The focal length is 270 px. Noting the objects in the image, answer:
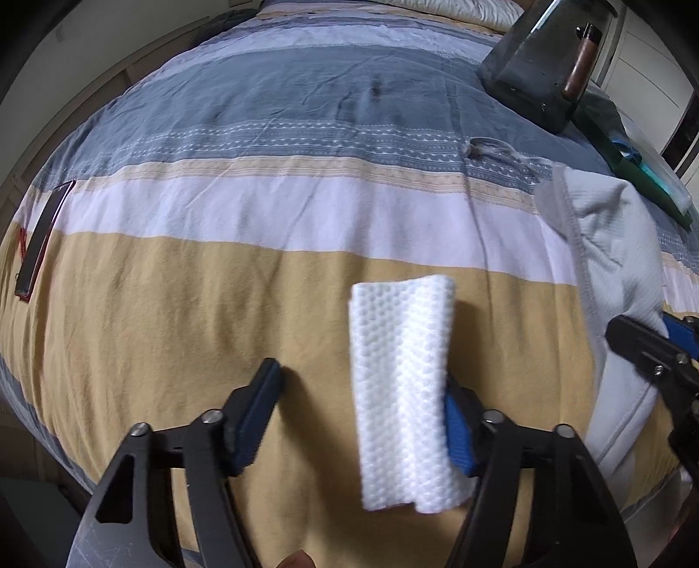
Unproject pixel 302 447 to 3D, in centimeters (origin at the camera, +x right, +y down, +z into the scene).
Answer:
(-2.0, 6.2, 9.7)

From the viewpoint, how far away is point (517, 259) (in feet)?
0.42

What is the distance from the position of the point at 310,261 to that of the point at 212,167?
11.2 centimetres

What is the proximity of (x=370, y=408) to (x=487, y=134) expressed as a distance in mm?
223

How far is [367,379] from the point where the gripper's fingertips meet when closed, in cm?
3.2

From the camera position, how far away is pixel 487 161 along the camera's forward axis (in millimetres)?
160

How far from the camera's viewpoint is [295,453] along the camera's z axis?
96 millimetres

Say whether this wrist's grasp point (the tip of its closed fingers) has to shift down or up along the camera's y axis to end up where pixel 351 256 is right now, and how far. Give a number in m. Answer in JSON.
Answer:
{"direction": "up", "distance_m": 0.054}

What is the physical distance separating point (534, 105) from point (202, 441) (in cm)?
39.4

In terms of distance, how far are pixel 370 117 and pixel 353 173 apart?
7.2 cm

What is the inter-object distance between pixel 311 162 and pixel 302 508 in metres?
0.19

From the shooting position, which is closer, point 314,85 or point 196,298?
point 196,298

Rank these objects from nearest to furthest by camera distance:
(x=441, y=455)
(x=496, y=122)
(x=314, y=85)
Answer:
(x=441, y=455) → (x=496, y=122) → (x=314, y=85)

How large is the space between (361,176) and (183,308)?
12.5 centimetres

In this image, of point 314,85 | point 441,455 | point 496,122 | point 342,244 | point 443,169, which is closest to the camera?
point 441,455

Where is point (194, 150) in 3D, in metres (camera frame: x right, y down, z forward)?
(-0.126, -0.117, 0.167)

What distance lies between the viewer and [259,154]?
0.528ft

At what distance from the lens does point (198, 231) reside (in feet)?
0.45

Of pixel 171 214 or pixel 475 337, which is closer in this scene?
pixel 475 337

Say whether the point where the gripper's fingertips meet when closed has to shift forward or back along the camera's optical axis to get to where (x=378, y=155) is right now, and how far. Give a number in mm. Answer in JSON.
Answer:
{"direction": "forward", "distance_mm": 28}

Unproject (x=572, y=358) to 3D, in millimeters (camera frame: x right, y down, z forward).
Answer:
(119, 33, 104)

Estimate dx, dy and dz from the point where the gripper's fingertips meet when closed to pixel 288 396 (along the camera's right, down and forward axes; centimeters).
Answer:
(-2.6, 0.7, -2.6)

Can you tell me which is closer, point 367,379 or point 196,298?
point 367,379

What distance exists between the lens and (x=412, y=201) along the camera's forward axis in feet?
0.47

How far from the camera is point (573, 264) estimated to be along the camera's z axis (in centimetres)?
12.6

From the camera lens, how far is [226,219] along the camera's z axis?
0.14m

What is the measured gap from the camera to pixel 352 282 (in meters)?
0.12
